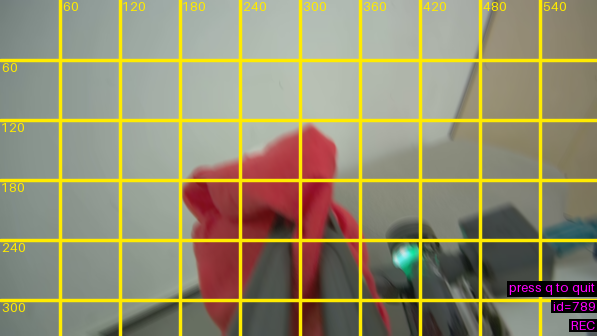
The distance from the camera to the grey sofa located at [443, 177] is 0.731 m.
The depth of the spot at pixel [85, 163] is 0.395 m.
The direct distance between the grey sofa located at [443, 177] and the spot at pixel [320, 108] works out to 0.455 m.
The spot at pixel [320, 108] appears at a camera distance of 0.727 m.
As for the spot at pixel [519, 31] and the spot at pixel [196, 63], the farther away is the spot at pixel [519, 31].
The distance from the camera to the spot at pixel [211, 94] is 0.499 m.
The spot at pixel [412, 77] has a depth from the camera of 0.992 m.
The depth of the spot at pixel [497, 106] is 1.080 m.
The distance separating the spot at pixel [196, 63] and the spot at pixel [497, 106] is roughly 1.341 m.
